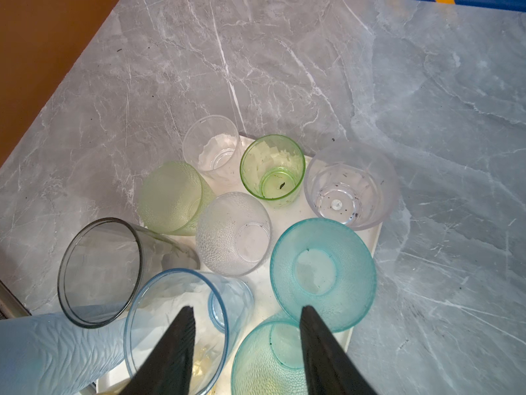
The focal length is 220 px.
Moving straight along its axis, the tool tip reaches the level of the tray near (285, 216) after 195 mm.
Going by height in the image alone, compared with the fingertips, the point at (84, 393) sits lower.
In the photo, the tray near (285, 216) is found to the right of the gripper.
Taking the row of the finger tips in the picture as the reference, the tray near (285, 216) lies above it.
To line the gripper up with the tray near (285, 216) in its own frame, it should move 51 mm right and 79 mm down.
